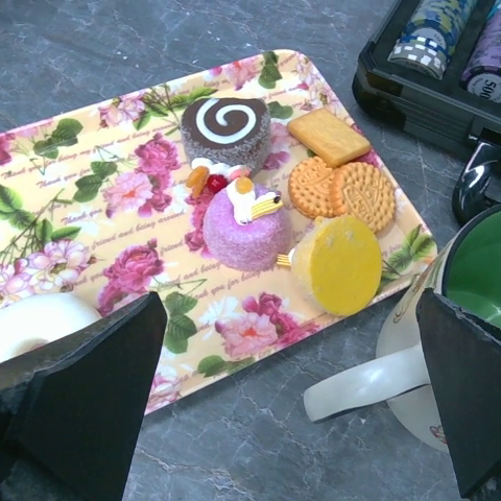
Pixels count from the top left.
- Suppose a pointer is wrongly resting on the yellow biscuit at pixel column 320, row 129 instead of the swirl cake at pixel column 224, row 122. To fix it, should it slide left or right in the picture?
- Left.
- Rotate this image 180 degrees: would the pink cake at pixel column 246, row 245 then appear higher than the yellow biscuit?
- Yes.
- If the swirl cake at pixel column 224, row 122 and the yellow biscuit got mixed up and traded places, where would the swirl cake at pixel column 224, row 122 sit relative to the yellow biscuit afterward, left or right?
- Right.
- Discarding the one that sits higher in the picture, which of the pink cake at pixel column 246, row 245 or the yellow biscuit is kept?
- The pink cake.
